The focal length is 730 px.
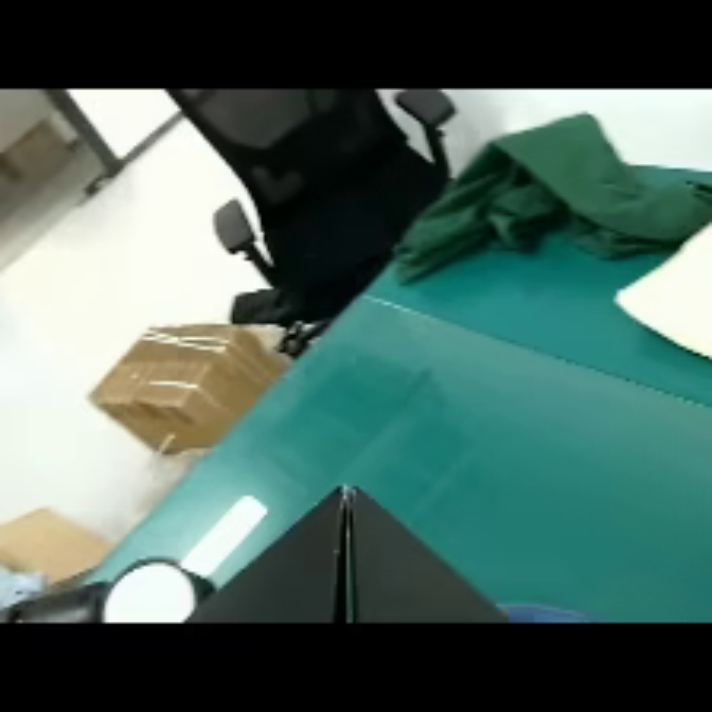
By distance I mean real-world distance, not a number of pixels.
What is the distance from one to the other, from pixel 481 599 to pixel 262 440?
30.90 inches

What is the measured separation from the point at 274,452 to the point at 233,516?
89 mm

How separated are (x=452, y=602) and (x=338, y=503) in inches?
1.96

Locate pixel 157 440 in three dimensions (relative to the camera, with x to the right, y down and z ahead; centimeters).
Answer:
(-47.4, 14.0, 227.3)

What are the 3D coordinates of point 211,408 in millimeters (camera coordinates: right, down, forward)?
(-278, 37, 2069)

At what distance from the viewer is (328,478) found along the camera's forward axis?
0.795 m

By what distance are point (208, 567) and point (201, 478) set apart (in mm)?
127

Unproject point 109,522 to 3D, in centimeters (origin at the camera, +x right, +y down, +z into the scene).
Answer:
(-60.9, 39.0, 222.6)

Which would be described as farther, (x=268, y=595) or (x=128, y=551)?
(x=128, y=551)

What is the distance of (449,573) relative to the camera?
121 mm

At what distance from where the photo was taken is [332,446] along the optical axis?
823 millimetres

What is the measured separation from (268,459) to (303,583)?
0.752 meters

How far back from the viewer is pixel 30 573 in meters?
1.852

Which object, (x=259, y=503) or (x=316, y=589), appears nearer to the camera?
(x=316, y=589)

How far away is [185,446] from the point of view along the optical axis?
7.287ft

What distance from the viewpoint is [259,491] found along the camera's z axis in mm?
841

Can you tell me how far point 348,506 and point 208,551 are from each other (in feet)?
2.317

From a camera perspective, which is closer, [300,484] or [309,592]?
[309,592]

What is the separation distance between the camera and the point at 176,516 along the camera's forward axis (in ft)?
2.907

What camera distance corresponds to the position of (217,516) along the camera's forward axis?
852mm

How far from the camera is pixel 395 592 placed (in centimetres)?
11.4
